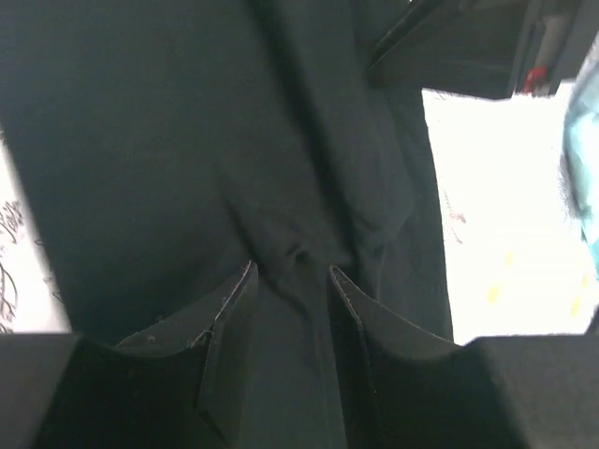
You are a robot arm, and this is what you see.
Prompt: To grab the black cloth at <190, 139>, do I steer left or right?
Response: left

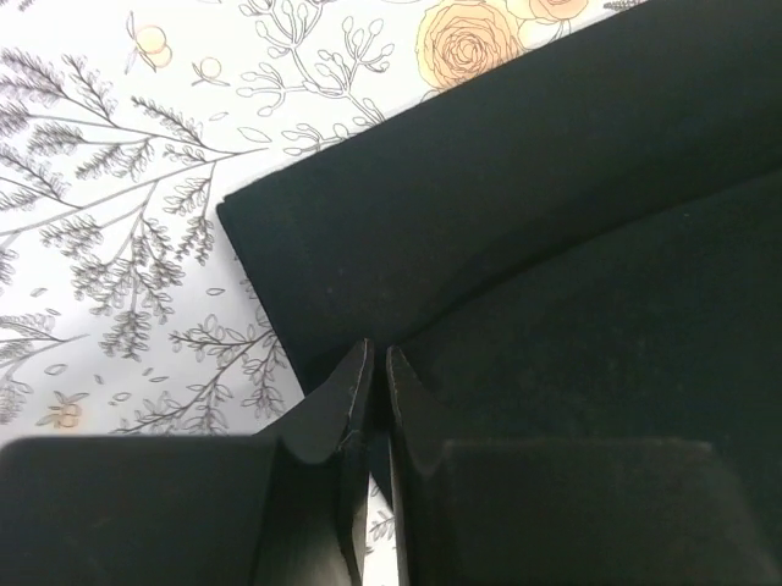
Prompt: To grab the black cloth at <577, 151>, do I steer left or right?
Response: right

